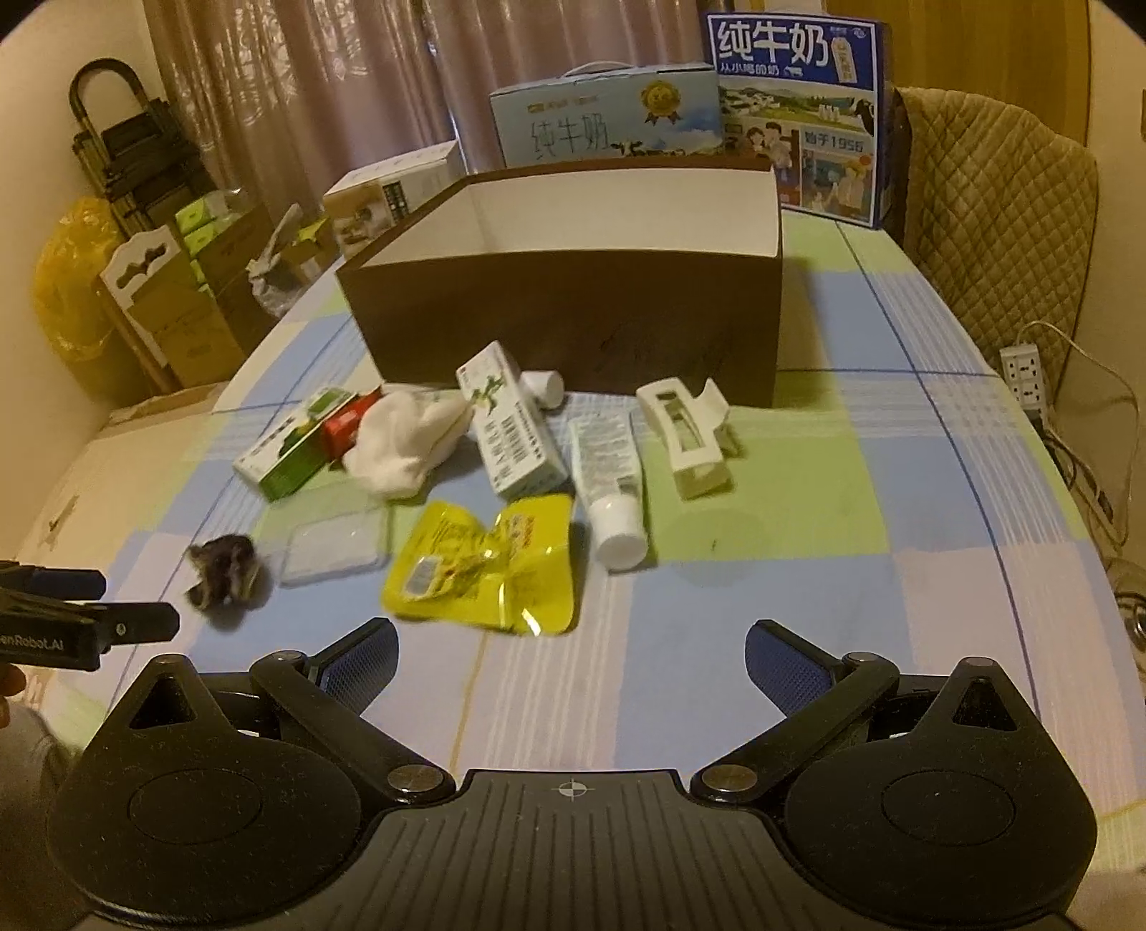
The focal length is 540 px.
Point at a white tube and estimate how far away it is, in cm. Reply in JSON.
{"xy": [607, 463], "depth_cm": 33.4}
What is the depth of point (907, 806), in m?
0.04
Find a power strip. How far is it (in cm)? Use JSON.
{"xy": [1021, 360], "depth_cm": 62.7}
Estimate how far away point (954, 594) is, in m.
0.24
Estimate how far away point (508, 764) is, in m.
0.23
